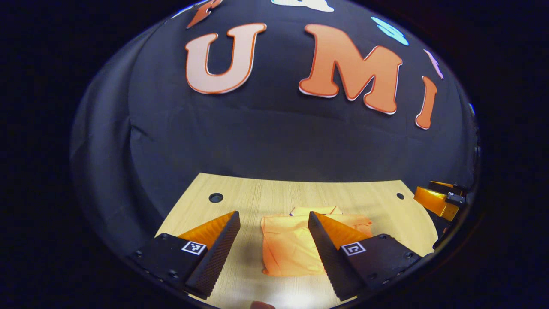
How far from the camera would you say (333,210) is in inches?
16.72

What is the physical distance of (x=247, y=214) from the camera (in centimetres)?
41.0

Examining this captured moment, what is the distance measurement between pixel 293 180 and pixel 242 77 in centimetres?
49.3

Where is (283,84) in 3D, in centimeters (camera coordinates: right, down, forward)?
(2.9, -25.1, 36.3)

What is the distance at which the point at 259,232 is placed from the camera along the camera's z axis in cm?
34.9

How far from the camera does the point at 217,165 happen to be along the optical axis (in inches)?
21.69

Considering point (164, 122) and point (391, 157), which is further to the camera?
point (391, 157)

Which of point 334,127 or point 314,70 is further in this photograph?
point 334,127

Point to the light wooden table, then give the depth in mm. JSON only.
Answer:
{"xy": [257, 201], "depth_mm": 471}

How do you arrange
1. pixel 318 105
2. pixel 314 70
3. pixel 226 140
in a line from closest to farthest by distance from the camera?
pixel 314 70, pixel 318 105, pixel 226 140

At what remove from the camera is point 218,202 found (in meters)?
0.45

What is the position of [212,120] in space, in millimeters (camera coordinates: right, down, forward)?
(-219, -148, 437)

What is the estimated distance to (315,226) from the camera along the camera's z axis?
124 mm

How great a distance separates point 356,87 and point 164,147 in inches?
30.20

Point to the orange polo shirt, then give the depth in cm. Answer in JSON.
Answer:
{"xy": [291, 249], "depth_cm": 28.9}

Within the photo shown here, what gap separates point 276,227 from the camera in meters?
0.36

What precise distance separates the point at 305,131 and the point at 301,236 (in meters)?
0.38

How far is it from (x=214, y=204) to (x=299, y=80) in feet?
1.81

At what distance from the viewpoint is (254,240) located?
31.9 centimetres
